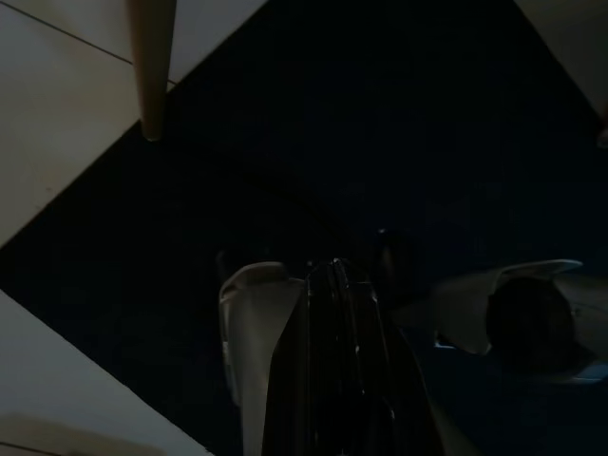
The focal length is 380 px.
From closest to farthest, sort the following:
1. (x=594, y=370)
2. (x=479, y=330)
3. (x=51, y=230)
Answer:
(x=594, y=370) < (x=479, y=330) < (x=51, y=230)

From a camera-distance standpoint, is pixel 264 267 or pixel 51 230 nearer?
pixel 264 267

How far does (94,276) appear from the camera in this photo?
1.869ft

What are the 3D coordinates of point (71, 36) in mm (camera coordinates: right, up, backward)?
(-353, 297, -557)

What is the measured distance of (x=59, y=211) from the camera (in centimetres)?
55.9

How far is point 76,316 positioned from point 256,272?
1.363ft

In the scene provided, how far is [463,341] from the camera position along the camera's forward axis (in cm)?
42.5

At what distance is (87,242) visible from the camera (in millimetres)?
568

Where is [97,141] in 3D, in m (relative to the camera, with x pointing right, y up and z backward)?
(-0.318, 0.140, -0.567)

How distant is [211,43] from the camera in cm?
60.5

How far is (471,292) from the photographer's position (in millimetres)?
409

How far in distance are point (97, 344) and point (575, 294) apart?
61.4cm

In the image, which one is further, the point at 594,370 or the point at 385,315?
the point at 594,370

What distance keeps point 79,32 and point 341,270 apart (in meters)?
0.659

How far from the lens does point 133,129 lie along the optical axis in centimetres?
57.6

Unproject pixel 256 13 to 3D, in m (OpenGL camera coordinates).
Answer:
(-0.081, 0.366, -0.620)

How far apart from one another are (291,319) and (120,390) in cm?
61.8

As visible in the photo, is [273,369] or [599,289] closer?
[273,369]

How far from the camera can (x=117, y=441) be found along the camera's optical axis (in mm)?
599

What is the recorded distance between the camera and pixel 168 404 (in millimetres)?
602

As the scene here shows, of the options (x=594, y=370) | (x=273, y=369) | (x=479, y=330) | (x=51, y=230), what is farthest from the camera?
(x=51, y=230)

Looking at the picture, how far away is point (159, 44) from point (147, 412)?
543 mm

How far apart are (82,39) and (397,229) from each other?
1.928ft
